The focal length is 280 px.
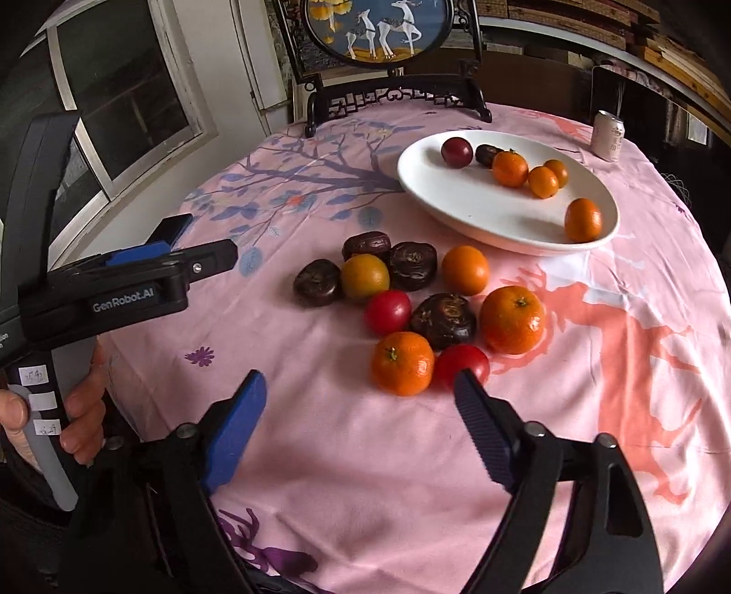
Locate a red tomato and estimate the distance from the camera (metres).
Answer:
(462,361), 0.147 metres

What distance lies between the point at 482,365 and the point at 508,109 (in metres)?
0.676

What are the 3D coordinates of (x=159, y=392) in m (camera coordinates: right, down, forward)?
(-0.170, 0.079, 0.182)

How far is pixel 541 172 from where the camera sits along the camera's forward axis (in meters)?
0.235

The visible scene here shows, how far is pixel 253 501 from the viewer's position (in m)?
0.123

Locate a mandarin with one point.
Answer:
(402, 363)

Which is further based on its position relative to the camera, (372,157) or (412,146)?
(372,157)

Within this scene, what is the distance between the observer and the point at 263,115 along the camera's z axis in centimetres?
123.8

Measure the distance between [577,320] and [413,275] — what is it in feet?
0.444

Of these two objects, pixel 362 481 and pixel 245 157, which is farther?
pixel 245 157

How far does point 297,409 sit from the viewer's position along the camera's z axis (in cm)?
16.6

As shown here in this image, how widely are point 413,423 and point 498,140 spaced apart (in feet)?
1.231

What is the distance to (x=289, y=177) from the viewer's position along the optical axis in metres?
0.388

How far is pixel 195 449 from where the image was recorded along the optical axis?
0.203 ft

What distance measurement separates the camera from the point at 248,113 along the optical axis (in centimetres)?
116.5

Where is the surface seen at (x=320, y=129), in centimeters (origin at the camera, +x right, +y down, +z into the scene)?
(-9.1, -36.9, 52.9)

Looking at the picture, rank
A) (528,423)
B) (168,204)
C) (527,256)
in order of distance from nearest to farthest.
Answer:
(528,423) < (527,256) < (168,204)

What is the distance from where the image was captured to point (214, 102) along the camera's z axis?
98.3 centimetres

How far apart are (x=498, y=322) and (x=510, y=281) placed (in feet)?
0.224
